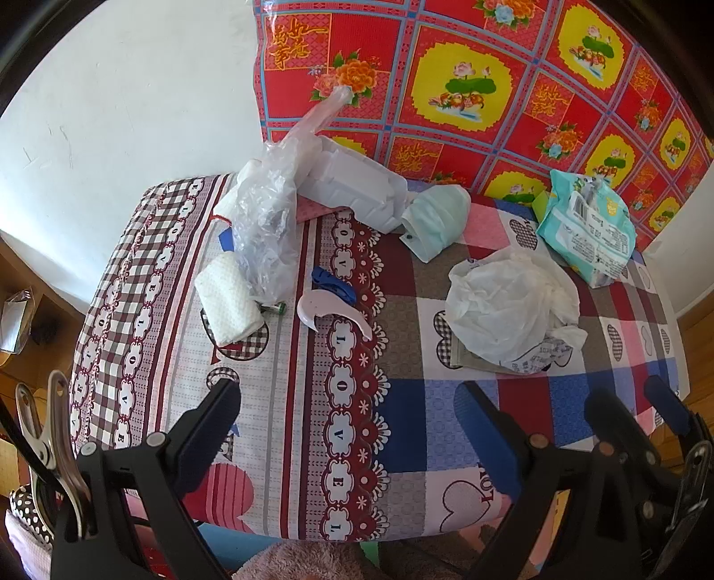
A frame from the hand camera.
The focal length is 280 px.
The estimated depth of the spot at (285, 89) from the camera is 21.5 cm.
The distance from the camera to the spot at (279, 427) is 19.0 cm.
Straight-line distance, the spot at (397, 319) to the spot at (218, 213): 21.3 cm.
